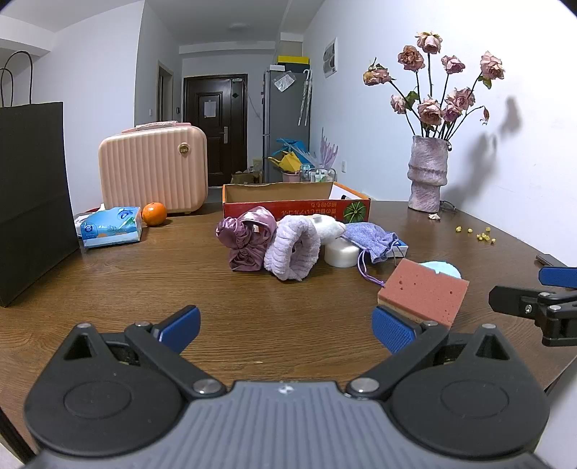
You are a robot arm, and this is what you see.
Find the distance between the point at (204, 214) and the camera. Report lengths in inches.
Looks like 27.0 inches.
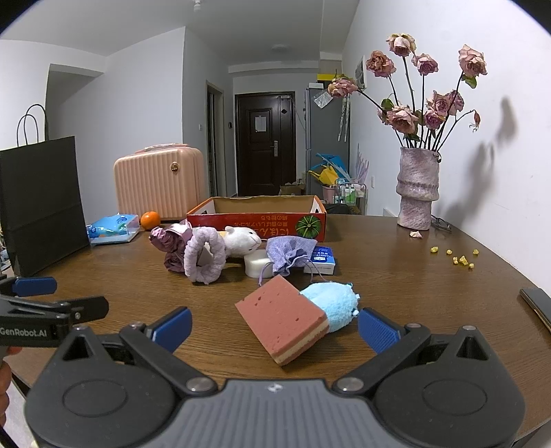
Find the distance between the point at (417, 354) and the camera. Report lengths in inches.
Looks like 2.9 inches.
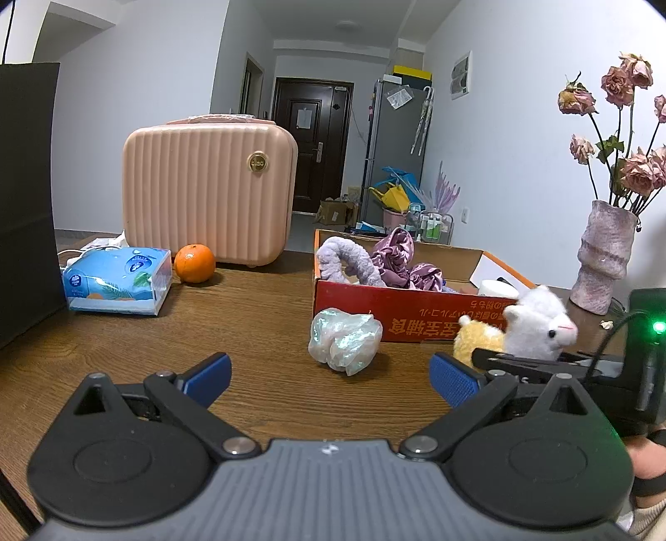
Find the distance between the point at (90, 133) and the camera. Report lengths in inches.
Looks like 85.6 inches.
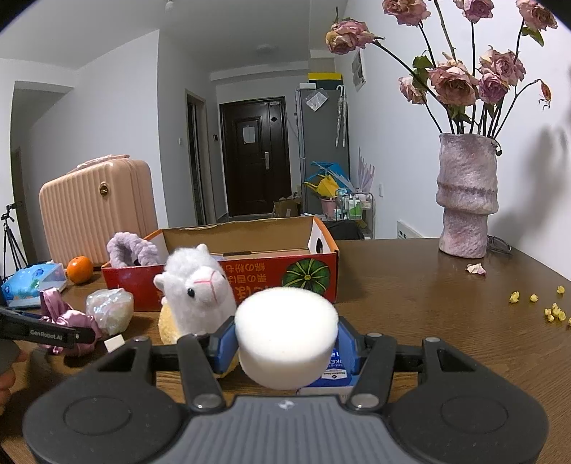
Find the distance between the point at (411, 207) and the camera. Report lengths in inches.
Looks like 48.5 inches.
